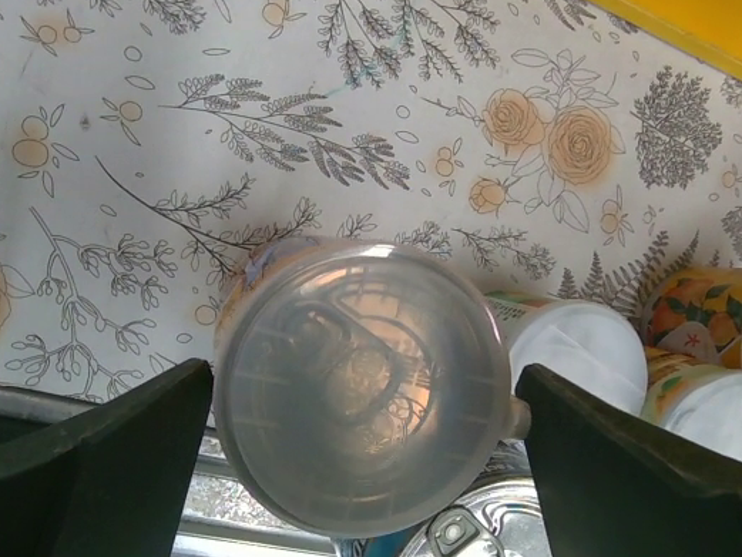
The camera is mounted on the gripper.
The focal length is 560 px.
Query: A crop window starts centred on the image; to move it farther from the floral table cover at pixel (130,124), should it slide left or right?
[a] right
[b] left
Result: a
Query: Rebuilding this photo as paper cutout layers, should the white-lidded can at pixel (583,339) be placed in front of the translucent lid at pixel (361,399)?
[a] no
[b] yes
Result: a
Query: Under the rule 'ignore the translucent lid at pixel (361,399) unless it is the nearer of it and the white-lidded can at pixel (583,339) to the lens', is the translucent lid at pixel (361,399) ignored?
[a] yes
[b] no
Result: b
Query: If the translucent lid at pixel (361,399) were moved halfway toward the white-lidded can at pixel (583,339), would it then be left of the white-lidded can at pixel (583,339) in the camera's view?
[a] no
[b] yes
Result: b
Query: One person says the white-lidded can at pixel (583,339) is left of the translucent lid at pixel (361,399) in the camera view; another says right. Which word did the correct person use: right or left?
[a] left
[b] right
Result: b
